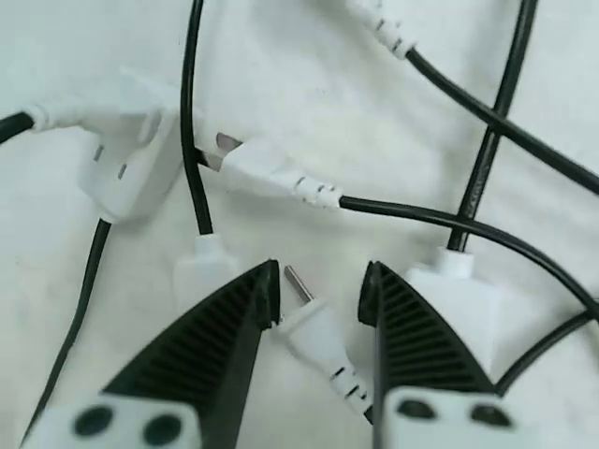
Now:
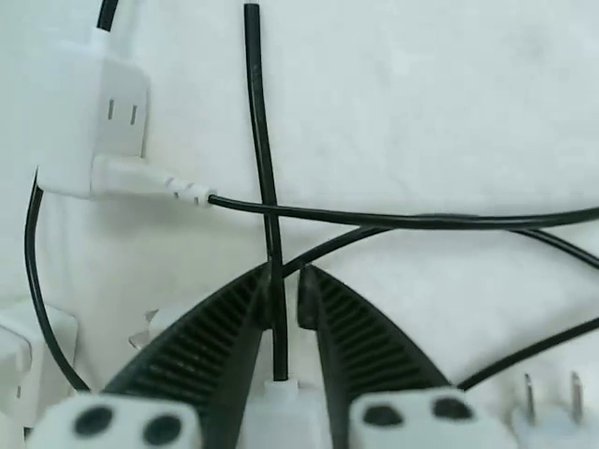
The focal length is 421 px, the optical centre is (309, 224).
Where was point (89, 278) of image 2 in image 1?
[231, 65]
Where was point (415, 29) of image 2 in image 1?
out of view
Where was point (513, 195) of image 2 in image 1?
out of view
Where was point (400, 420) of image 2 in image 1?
on the gripper
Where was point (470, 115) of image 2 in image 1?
out of view
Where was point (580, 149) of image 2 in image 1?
out of view
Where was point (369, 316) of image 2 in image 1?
on the gripper
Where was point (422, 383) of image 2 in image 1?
on the gripper
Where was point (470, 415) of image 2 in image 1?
on the gripper
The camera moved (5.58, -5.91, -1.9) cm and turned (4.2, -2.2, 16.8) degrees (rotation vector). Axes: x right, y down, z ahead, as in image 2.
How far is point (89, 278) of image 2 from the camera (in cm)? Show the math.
In image 1: (231, 65)
Lens distortion: small
Corrected for the turn = (231, 65) rotated by (-4.2, 2.2, -16.8) degrees = (212, 126)
Disparity in y = 126 - 278 = -152 px
Pixels from centre = 126 - 224 = -98 px
Depth = (focal length · move down - pixels from centre · move ahead) / disparity = (421 · (-5.91) - (-98) · (-1.9)) / (-152) = (-2488.11 - 186.2) / (-152) = -2674.31 / (-152) = 17.6 cm
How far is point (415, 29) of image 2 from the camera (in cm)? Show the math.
In image 1: out of view, so can't triangulate
Estimated depth ≈ 12.8 cm
